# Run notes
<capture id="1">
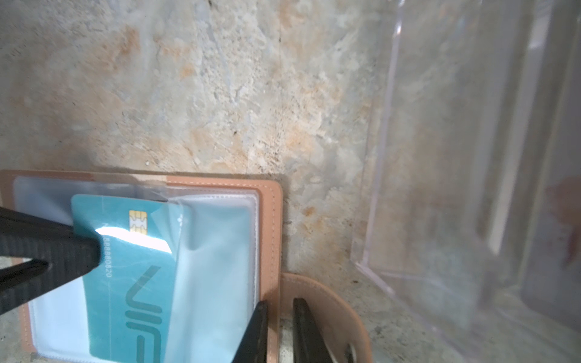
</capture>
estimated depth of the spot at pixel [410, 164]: 85 millimeters
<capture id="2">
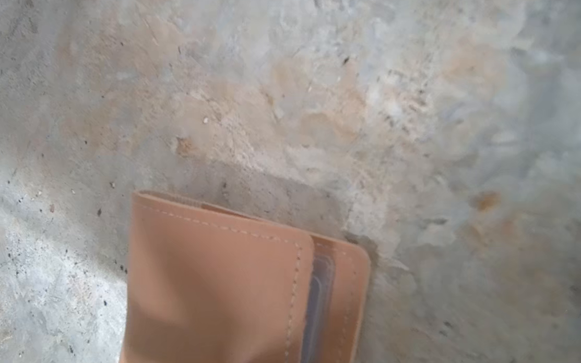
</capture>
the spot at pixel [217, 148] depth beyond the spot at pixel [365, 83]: 22 millimeters
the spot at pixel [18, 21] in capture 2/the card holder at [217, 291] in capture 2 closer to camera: the card holder at [217, 291] in capture 2
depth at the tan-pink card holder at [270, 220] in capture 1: 94 millimeters
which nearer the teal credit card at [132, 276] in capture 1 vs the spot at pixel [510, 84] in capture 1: the spot at pixel [510, 84] in capture 1
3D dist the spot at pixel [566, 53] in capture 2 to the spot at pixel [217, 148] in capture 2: 94 millimeters
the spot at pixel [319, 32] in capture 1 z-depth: 86 millimeters
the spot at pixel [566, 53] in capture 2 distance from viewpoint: 79 millimeters
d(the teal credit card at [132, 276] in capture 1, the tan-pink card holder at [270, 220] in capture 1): 77 millimeters
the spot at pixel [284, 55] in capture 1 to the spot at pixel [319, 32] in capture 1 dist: 17 millimeters
